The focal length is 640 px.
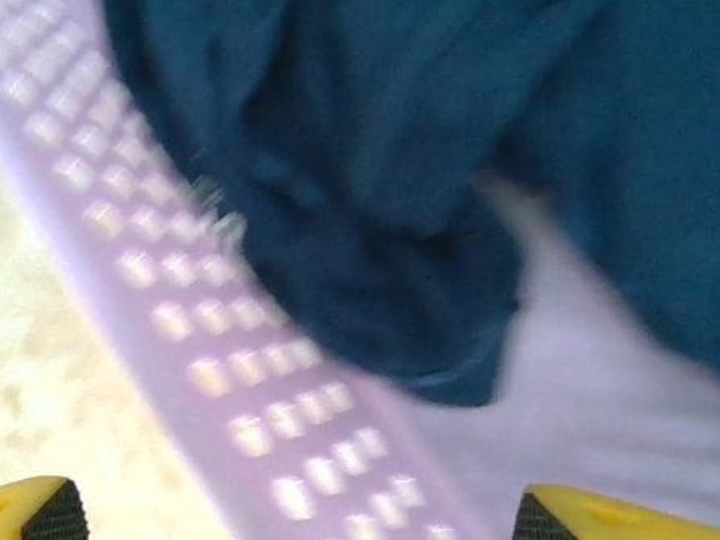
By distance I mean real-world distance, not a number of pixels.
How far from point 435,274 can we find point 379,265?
0.01 meters

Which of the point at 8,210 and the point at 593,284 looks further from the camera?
the point at 8,210

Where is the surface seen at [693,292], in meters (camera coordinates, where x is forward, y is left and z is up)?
(0.144, -0.071, -0.005)

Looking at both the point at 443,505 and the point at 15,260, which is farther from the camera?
the point at 15,260

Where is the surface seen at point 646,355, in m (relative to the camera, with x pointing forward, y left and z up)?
(0.167, -0.072, -0.022)

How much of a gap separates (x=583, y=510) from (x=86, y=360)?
0.19m

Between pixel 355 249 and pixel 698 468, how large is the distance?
100mm

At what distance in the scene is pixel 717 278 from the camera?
141mm

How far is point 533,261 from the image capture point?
0.579 ft

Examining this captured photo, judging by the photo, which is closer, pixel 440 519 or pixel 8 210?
pixel 440 519

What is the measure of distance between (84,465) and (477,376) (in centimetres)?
14.6

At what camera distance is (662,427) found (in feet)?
0.54

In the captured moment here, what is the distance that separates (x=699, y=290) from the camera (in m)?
0.14

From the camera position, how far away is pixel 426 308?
0.567 ft

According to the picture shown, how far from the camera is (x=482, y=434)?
0.585 feet

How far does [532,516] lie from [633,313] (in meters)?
0.08

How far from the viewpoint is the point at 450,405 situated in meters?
0.18

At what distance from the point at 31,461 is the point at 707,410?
224mm

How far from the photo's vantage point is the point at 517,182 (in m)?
0.17

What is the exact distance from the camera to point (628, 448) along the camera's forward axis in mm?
167

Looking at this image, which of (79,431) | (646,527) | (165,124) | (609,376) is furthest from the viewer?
(79,431)

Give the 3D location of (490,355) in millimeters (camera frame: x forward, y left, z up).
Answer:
(175, -35, -23)

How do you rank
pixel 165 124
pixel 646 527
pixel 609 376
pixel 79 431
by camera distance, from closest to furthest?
pixel 646 527, pixel 609 376, pixel 165 124, pixel 79 431
